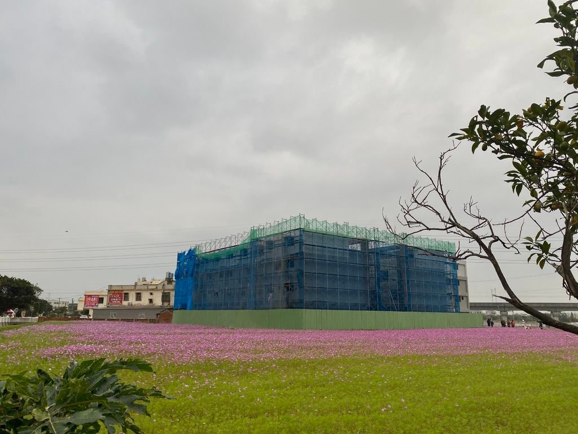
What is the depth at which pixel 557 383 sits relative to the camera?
504 inches

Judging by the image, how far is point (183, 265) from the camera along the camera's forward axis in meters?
62.3

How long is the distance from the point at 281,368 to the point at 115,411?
1357cm

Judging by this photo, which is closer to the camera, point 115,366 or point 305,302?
point 115,366

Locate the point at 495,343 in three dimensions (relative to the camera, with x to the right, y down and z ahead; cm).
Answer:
(1295, 793, 2606)

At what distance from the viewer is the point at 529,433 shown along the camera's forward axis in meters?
8.17

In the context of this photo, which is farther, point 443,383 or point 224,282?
point 224,282

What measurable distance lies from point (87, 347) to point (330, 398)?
43.4 feet

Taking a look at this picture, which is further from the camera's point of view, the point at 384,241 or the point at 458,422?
the point at 384,241

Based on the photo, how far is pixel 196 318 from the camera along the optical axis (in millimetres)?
55219

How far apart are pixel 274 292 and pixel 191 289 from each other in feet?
65.7

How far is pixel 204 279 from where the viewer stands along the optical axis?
192 feet

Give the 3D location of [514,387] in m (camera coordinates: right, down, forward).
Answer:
(6.46, 4.89, 11.92)

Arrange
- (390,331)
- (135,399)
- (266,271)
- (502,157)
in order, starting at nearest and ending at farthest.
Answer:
(135,399) → (502,157) → (390,331) → (266,271)

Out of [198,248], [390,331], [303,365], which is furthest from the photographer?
[198,248]

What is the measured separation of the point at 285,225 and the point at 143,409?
4375cm

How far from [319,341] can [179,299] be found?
4076cm

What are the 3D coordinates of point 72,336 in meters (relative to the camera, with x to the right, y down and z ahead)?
(-13.34, 7.36, 25.66)

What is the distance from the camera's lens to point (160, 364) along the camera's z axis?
15.3m

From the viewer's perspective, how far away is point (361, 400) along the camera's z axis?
10.1 metres

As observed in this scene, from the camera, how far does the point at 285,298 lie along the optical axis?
4312 cm

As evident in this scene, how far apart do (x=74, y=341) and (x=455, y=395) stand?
19704mm

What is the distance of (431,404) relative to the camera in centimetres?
978
